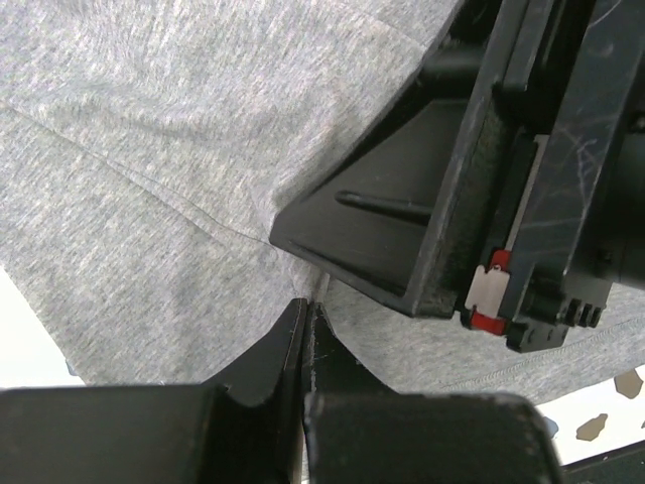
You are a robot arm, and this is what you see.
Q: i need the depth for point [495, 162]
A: 9cm
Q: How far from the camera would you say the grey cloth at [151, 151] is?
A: 18cm
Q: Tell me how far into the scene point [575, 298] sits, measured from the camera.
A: 8cm
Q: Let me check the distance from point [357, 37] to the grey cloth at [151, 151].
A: 10cm
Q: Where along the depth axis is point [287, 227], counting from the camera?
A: 14cm
